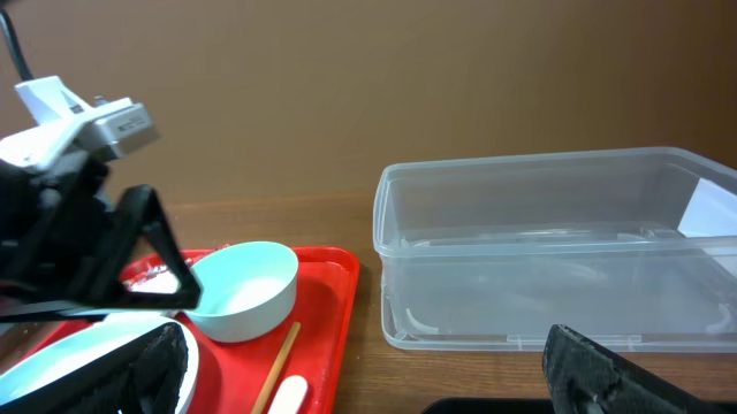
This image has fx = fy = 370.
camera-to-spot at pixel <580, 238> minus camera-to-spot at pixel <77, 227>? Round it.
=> 10in
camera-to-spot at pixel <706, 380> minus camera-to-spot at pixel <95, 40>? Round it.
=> -12in
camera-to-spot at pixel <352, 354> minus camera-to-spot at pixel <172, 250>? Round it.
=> 5in
